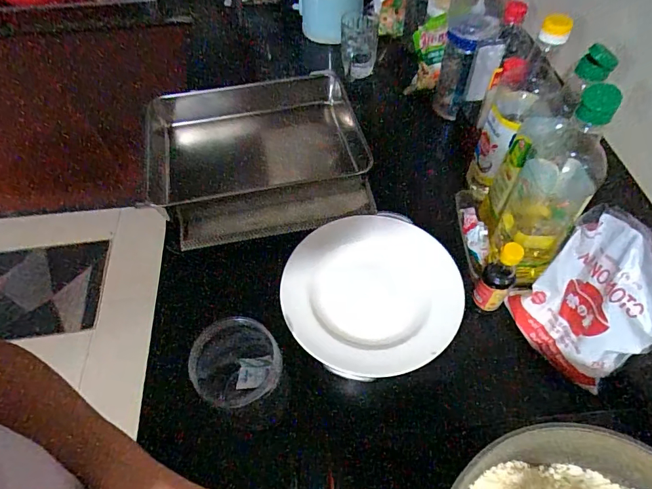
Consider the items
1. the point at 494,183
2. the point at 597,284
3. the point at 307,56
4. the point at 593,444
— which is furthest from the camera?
the point at 307,56

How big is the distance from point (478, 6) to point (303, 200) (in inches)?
16.61

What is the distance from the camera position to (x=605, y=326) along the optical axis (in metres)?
0.471

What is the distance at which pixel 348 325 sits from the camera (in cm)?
49.0

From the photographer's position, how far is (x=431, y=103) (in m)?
0.878

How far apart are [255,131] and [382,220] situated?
42.2 centimetres

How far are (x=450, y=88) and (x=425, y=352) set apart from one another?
57.3cm

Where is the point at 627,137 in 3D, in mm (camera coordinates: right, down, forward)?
(363, -128, 497)

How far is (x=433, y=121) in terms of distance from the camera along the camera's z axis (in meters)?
0.895

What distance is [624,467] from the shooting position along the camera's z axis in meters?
0.348

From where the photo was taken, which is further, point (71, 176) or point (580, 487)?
point (71, 176)

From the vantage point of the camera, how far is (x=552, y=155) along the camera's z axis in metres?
0.484

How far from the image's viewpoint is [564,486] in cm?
35.4

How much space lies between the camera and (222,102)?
0.818 meters

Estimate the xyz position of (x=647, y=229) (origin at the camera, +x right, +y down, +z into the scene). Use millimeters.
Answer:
(340, -16, 438)

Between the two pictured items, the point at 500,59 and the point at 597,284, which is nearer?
the point at 597,284

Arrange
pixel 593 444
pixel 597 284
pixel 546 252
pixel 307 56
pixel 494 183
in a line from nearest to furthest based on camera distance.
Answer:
pixel 593 444 < pixel 597 284 < pixel 546 252 < pixel 494 183 < pixel 307 56

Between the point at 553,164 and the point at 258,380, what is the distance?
46.1 cm

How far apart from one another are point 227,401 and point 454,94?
2.241 feet

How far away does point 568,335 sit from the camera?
20.22 inches

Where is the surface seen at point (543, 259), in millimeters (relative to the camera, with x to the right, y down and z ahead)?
(301, 20, 572)

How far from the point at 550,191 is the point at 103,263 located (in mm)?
1784

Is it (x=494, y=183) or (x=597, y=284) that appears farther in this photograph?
(x=494, y=183)
